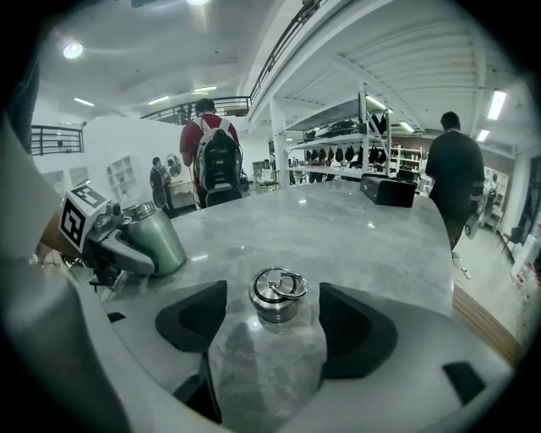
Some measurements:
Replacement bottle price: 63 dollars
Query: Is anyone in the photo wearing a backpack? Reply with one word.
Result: Yes
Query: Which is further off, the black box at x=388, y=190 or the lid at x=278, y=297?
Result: That would be the black box.
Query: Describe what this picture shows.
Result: A fisheye view over a grey marbled table shows a metal lid with a ring between two dark gripper jaws, a green bottle held by another gripper on the left, and people standing in a large white room with shelves.
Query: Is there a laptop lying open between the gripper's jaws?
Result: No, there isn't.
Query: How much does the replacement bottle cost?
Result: The replacement bottle costs 63 dollars.
